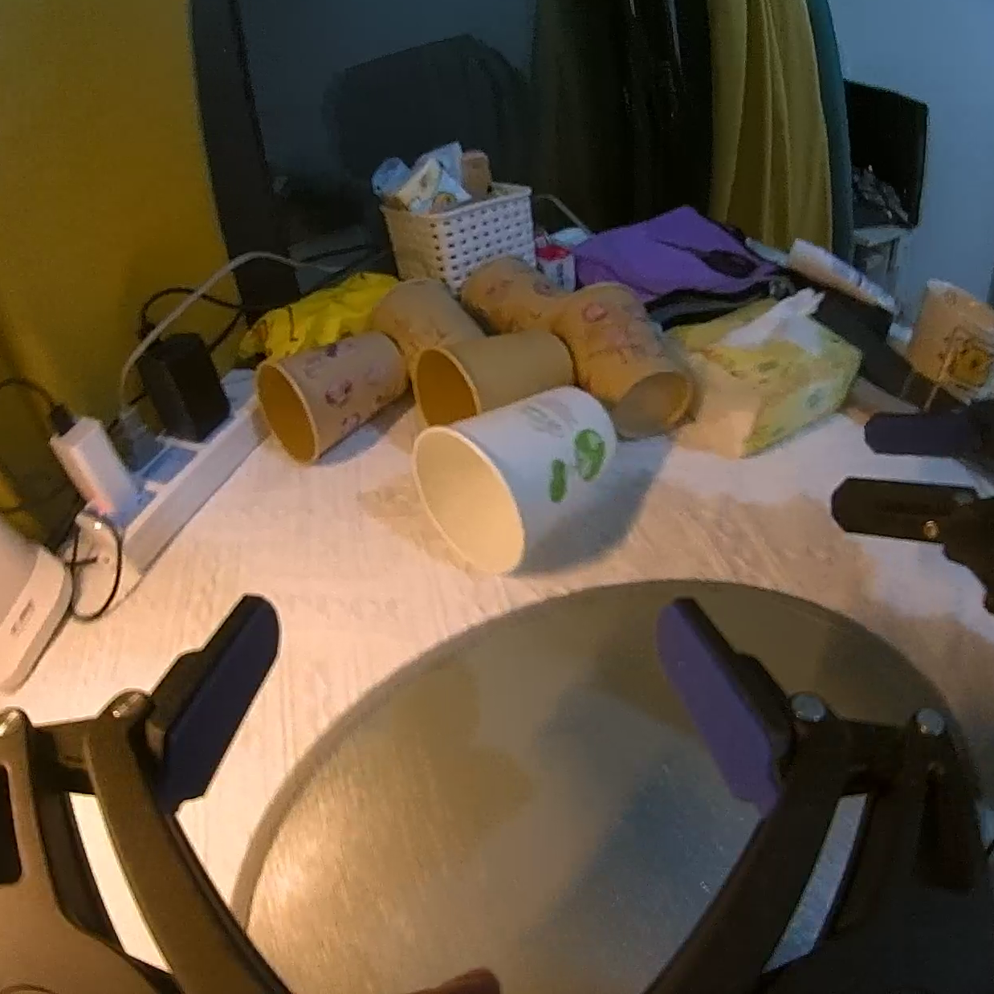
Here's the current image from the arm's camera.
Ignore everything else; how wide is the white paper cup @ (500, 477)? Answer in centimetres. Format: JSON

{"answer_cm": 6.2}

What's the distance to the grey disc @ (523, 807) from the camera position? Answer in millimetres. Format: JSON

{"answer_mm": 147}

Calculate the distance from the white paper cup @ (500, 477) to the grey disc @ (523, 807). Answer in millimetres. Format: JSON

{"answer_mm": 130}

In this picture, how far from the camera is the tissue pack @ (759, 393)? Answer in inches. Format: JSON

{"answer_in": 9.3}

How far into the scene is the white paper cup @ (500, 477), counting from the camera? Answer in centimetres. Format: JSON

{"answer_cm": 19.9}

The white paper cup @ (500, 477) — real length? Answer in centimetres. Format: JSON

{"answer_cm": 9.7}

